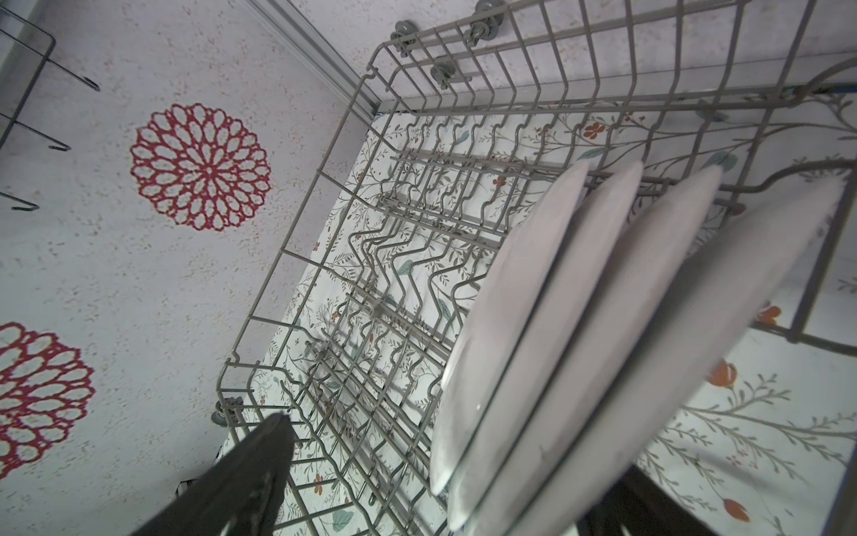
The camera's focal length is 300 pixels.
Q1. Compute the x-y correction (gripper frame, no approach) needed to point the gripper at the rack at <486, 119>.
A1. 7.7cm right, 6.7cm up

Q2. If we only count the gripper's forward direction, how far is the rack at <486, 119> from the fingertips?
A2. 32.6cm

